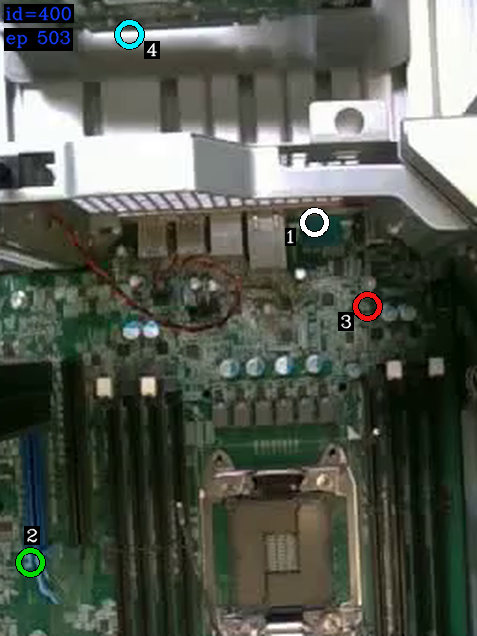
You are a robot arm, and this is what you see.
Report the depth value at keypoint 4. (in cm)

38 cm

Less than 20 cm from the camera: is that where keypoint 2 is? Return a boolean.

False

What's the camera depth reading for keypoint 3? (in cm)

36 cm

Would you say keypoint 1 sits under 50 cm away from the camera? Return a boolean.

True

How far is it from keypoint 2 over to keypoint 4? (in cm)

26 cm

